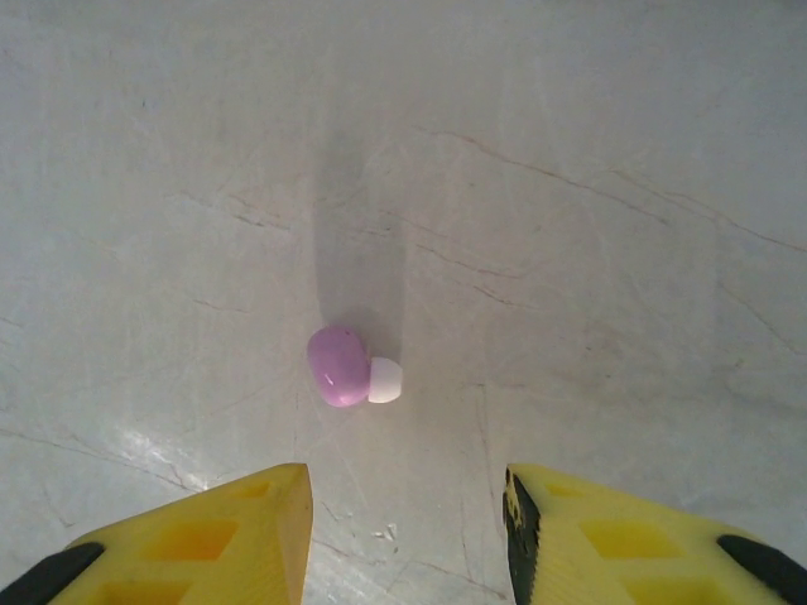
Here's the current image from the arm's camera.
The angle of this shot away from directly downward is 6 deg.
